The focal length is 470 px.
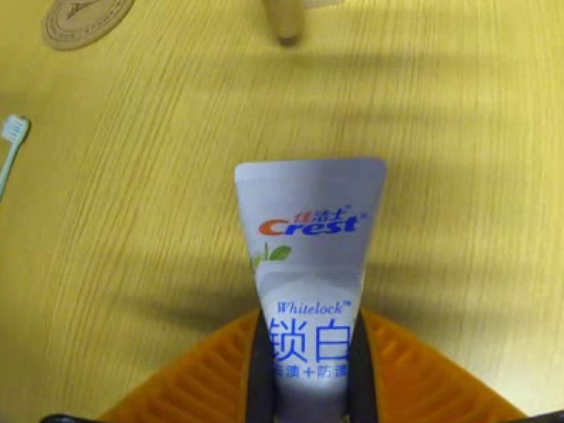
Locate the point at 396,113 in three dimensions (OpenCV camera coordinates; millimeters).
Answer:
(59, -56, 226)

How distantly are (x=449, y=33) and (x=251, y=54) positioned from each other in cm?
11.9

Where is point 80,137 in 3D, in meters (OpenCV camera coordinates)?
(-0.128, -0.048, 0.268)

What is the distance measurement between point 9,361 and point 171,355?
0.117 metres

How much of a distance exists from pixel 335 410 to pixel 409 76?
191 mm

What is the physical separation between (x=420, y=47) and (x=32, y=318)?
29.1 centimetres

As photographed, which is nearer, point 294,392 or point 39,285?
point 294,392

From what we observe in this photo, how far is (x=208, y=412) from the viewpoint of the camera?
9.6cm

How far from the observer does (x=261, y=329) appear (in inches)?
5.33

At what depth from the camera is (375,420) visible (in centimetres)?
9.0

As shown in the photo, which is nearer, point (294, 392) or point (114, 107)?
point (294, 392)

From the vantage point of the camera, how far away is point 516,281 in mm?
191

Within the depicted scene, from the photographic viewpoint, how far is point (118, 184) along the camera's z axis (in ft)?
0.826

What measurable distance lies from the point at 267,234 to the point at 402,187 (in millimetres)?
110

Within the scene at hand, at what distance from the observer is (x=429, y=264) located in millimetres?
203

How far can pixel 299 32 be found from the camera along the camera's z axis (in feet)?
0.767

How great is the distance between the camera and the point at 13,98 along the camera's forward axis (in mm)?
293

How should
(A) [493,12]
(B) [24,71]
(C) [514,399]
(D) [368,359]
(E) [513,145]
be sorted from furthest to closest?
1. (B) [24,71]
2. (A) [493,12]
3. (E) [513,145]
4. (C) [514,399]
5. (D) [368,359]

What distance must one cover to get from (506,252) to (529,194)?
0.034 meters

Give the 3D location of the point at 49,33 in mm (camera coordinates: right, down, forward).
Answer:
(-189, -149, 304)

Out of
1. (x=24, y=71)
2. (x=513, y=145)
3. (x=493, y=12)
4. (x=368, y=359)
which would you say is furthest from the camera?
(x=24, y=71)

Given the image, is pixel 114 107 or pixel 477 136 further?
pixel 114 107

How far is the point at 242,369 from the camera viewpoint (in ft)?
0.379
